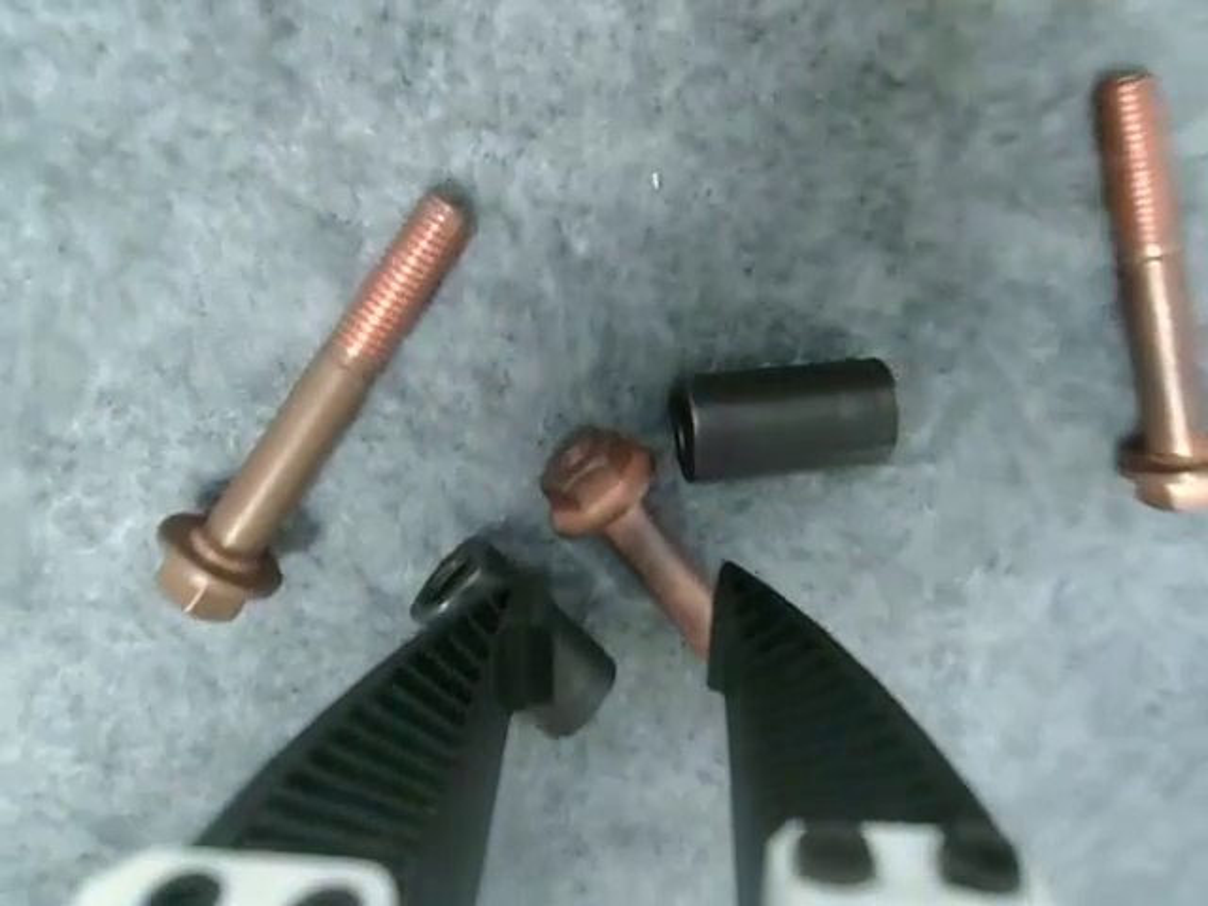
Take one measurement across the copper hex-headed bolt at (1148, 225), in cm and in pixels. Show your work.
Real size ~ 7.4 cm
Opposite edges: (1139, 73), (1167, 508)
Apparent size = sqrt((1167 - 1139)**2 + (508 - 73)**2) = 436 px
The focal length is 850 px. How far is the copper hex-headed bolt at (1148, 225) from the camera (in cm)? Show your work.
Distance = focal length * real size / apparent size = 850 * 7.4 / 436 = 14.4 cm
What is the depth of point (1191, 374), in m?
0.149
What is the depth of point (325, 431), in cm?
13.3
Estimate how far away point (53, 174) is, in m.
0.126
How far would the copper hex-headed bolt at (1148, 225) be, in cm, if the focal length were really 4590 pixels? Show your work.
Distance = focal length * real size / apparent size = 4590 * 7.4 / 436 = 77.9 cm
